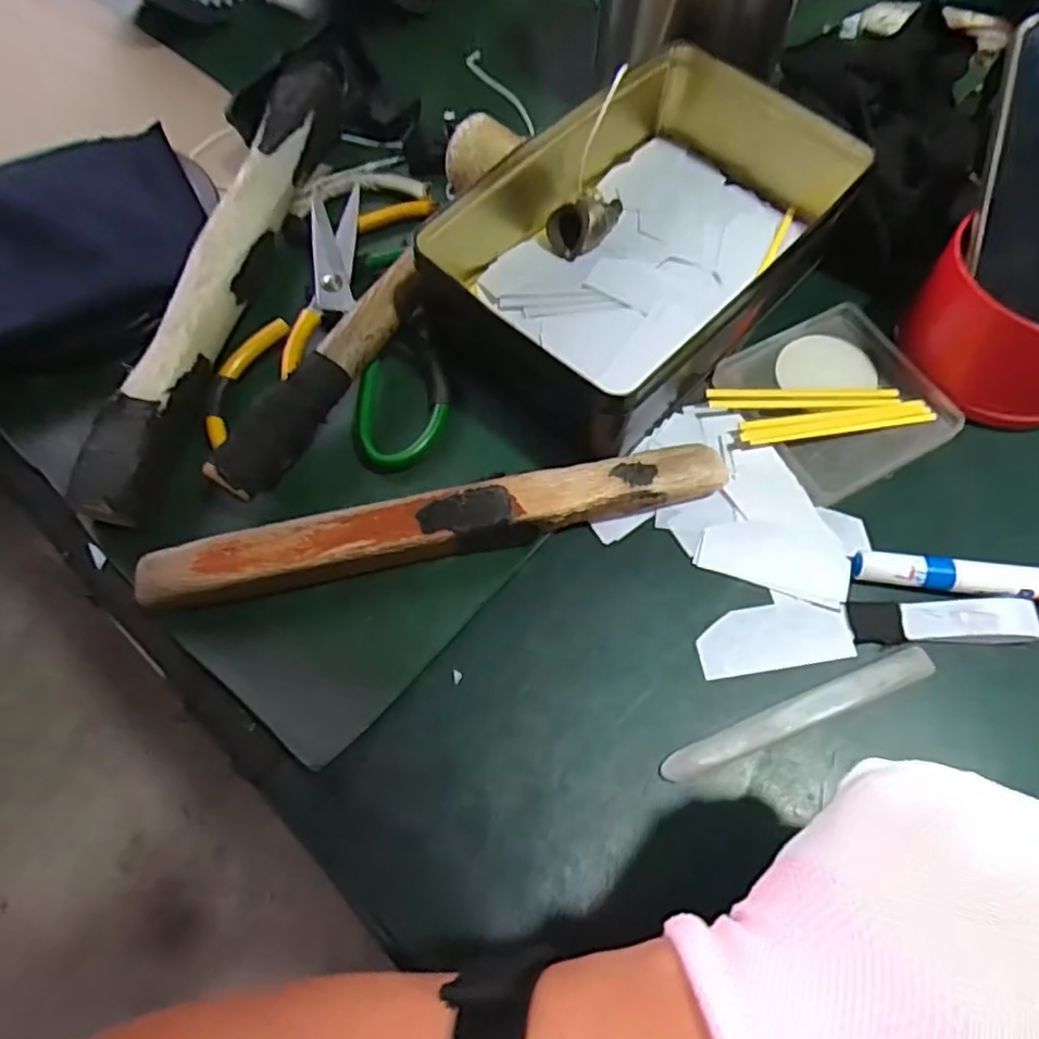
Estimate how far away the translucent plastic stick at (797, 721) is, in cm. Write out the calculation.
Edges: (660, 776), (928, 655)
True size across the view ~ 12.8 cm
Size in the image = sqrt((928 - 660)**2 + (776 - 655)**2) = 294 px
Focal length ~ 680 px
Depth = focal length * true size / size in the image = 680 * 12.8 / 294 = 29.6 cm
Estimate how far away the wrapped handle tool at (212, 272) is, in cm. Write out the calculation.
Edges: (326, 56), (96, 523)
True size across the view ~ 30.0 cm
Size in the image = sqrt((326 - 96)**2 + (523 - 56)**2) = 521 px
Depth = focal length * true size / size in the image = 680 * 30.0 / 521 = 39.2 cm
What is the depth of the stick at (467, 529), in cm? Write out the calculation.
Edges: (134, 586), (725, 470)
True size across the view ~ 29.2 cm
Size in the image = sqrt((725 - 134)**2 + (586 - 470)**2) = 602 px
Depth = focal length * true size / size in the image = 680 * 29.2 / 602 = 33.0 cm
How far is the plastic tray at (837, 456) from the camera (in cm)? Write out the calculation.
Edges: (780, 333), (897, 471)
True size across the view ~ 9.8 cm
Size in the image = sqrt((897 - 780)**2 + (471 - 333)**2) = 181 px
Depth = focal length * true size / size in the image = 680 * 9.8 / 181 = 36.8 cm
